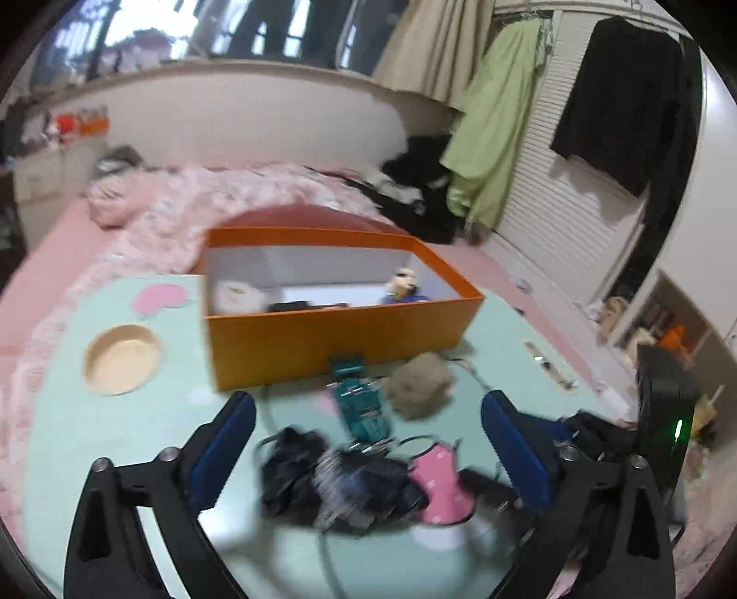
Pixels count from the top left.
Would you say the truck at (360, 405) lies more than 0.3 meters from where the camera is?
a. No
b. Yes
a
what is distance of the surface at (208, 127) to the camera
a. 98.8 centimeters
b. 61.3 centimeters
a
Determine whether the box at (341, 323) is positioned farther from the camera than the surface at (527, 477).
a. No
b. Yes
b
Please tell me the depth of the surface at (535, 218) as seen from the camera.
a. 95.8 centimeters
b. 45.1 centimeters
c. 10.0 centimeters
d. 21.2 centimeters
a
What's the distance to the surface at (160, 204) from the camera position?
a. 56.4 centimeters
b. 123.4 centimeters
a
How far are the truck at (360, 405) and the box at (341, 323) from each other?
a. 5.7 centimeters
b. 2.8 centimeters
a
